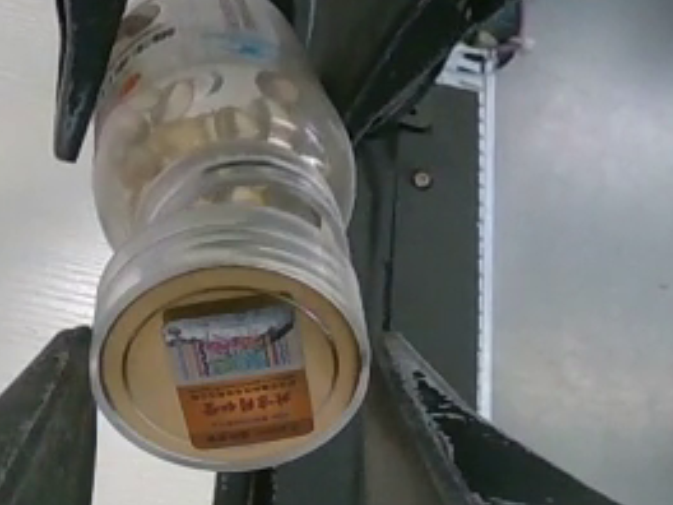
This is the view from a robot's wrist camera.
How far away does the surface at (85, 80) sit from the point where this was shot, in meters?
approximately 0.210 meters
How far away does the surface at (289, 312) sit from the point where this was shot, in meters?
approximately 0.140 meters
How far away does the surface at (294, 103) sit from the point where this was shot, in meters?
approximately 0.187 meters
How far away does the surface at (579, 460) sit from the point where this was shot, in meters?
approximately 0.591 meters
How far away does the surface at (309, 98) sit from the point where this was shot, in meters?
approximately 0.193 meters
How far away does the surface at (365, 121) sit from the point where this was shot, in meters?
approximately 0.227 meters
